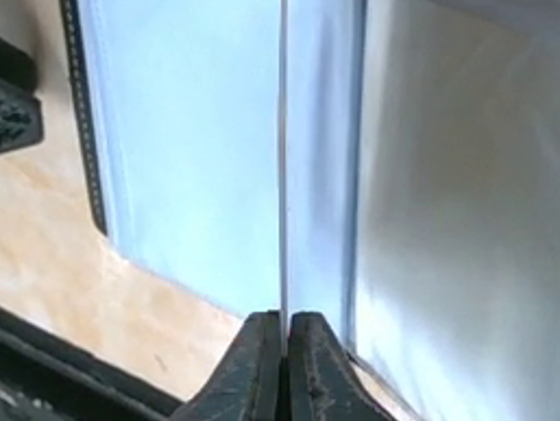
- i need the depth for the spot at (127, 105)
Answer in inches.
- 8.5in
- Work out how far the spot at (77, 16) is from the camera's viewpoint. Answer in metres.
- 0.220m
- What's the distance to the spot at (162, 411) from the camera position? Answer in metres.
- 0.305m
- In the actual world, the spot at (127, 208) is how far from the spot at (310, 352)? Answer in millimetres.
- 121mm
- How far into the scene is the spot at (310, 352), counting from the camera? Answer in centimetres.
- 12.1cm
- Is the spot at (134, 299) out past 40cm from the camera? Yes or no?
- no
